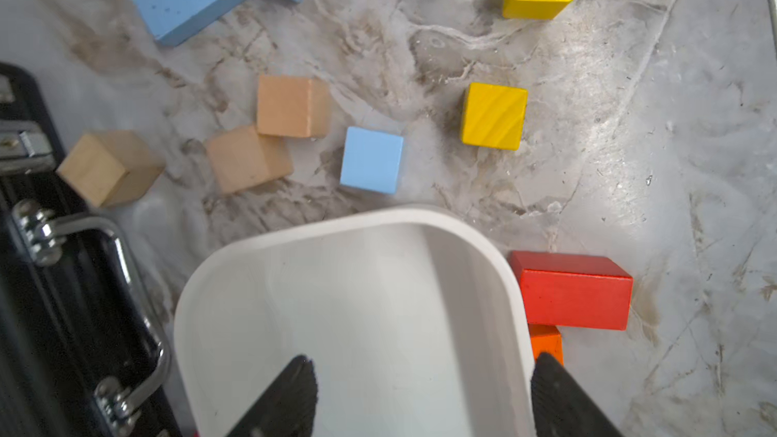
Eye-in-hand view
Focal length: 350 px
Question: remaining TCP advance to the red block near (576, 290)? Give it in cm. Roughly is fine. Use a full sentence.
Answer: In the gripper's forward direction, the gap from the tips to the red block near (576, 290) measures 8 centimeters.

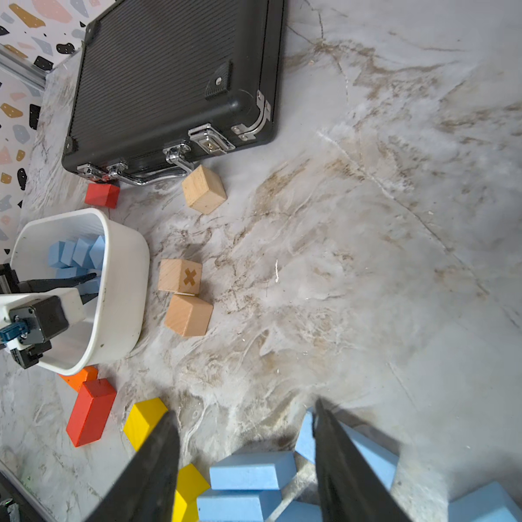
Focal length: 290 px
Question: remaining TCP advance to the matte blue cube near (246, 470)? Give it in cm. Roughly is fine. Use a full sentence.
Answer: In the gripper's forward direction, the gap from the tips to the matte blue cube near (246, 470) measures 6 centimeters.

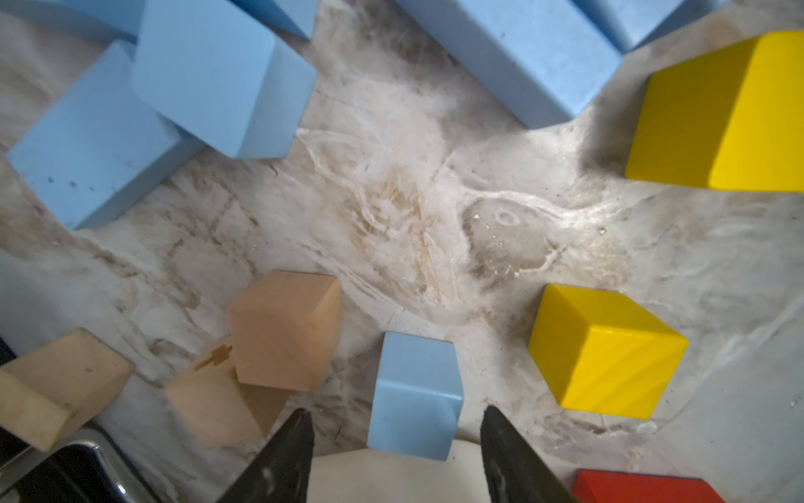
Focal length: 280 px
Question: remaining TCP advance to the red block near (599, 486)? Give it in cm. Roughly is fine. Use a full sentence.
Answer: In the gripper's forward direction, the gap from the tips to the red block near (599, 486) measures 1 centimeter.

